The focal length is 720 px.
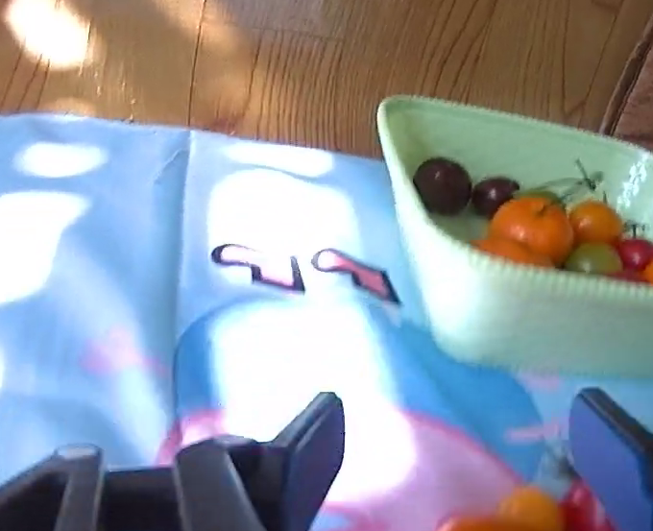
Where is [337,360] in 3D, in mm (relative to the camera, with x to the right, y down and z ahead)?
(4, 34, 253)

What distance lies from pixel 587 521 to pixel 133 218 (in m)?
0.21

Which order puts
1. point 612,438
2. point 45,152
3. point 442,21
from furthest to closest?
point 442,21, point 45,152, point 612,438

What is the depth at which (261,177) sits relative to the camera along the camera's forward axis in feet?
1.17

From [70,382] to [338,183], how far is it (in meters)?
0.20

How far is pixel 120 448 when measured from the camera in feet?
0.65

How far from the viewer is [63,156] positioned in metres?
0.33

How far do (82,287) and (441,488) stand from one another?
0.475 ft

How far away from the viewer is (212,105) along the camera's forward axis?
412 mm

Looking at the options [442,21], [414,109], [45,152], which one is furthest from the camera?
[442,21]

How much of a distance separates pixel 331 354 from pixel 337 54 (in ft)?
0.78

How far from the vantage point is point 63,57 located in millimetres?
396

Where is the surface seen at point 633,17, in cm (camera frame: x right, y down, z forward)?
(20.4, -17.0, 43.6)

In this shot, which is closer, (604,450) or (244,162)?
(604,450)

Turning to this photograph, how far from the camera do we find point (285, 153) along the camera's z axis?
38.8 cm

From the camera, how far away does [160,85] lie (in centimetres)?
40.7

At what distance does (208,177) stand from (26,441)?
0.18m

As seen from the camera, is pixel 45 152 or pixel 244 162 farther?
pixel 244 162

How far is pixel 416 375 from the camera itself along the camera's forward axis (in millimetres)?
253

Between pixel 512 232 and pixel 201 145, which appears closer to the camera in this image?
pixel 512 232

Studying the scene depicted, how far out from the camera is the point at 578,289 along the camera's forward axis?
0.23 metres

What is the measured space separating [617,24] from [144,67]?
310 millimetres

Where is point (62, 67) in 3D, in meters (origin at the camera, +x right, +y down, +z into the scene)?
(-0.159, -0.113, 0.393)
